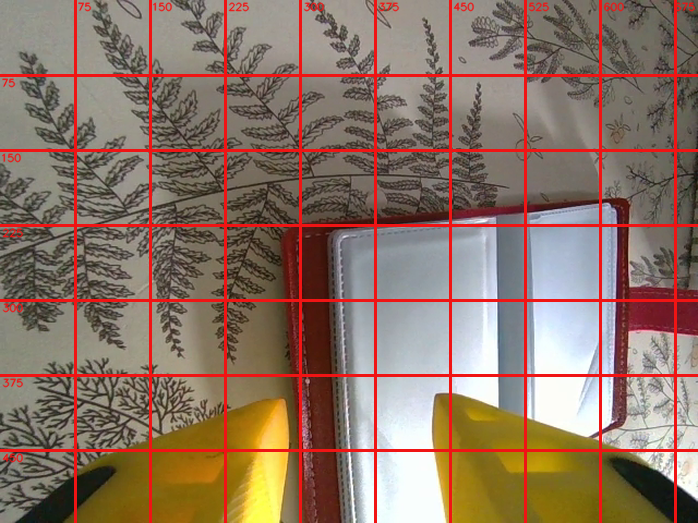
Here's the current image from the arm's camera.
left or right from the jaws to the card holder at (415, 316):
right
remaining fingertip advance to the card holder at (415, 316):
33 millimetres
